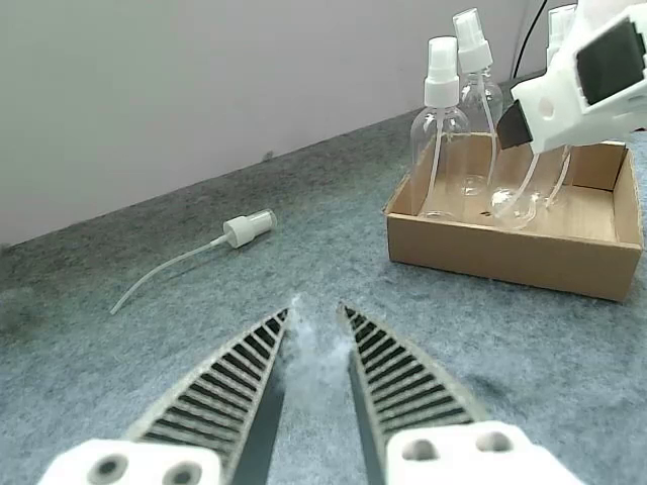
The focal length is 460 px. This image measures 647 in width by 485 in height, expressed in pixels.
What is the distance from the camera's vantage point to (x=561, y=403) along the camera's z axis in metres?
0.232

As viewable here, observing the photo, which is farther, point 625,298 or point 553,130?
point 625,298

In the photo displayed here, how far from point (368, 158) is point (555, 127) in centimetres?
27.4

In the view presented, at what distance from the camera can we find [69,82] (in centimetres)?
38.2

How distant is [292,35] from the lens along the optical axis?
46.0 cm

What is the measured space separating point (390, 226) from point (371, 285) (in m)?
0.043

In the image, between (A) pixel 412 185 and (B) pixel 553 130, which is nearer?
(B) pixel 553 130

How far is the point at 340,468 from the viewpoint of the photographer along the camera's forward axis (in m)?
0.216

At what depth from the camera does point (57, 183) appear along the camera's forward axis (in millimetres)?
414

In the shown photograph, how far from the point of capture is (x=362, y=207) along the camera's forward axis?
40.8 centimetres

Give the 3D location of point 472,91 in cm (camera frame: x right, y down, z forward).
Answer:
(11.5, -11.6, 35.2)

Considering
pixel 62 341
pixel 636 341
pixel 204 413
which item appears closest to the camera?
pixel 204 413

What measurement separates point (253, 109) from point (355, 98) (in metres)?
0.128

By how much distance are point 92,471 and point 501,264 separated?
0.276 metres

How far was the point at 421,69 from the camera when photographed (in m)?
0.563

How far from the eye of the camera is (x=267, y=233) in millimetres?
389

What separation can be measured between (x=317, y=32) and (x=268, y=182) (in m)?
0.163

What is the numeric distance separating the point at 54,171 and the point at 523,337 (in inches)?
15.79

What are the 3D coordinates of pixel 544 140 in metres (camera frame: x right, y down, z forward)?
(0.112, -0.051, 0.233)

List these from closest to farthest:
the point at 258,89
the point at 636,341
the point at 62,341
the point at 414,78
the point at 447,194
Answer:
1. the point at 636,341
2. the point at 62,341
3. the point at 447,194
4. the point at 258,89
5. the point at 414,78

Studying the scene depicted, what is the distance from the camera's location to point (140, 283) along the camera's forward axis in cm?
34.4

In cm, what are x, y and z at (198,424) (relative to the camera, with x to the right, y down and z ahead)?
(-2.4, 3.5, 8.8)

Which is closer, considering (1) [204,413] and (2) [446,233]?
(1) [204,413]
